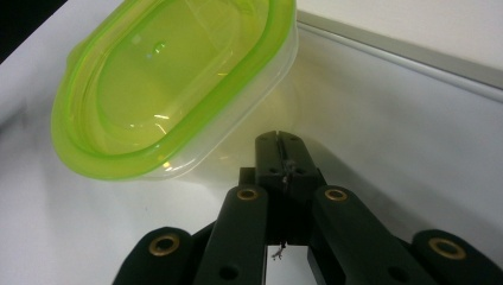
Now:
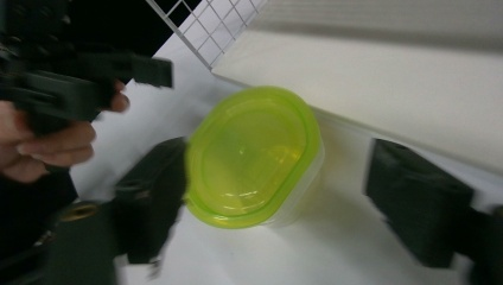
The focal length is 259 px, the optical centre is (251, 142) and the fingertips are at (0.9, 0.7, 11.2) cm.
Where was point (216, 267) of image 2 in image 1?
[123, 227]
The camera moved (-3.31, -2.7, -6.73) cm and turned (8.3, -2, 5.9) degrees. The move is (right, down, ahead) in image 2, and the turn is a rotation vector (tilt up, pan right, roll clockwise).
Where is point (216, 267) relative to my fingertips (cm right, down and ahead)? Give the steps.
Same point in image 1: (123, 227)
Lens distortion: small
Without the rotation = (123, 227) rotated by (-8.3, 2, -5.9) degrees = (138, 282)
Shift in x = 138 − 216 = -78 px
Pixels from centre = 138 − 251 = -113 px
Depth = (focal length × move right − pixels from centre × move ahead) / shift = (259 × (-3.31) − (-113) × (-6.73)) / (-78) = (-857.29 − 760.49) / (-78) = -1617.78 / (-78) = 20.7 cm
Right of the camera ≈ -2.8 cm
Down from the camera ≈ 10.2 cm
Offset = (right, down, depth) − fingertips = (-2.8, 10.2, 20.7) − (0.9, 0.7, 11.2) = (-3.7, 9.5, 9.5) cm
If I closed now, would that point be between the fingertips? no
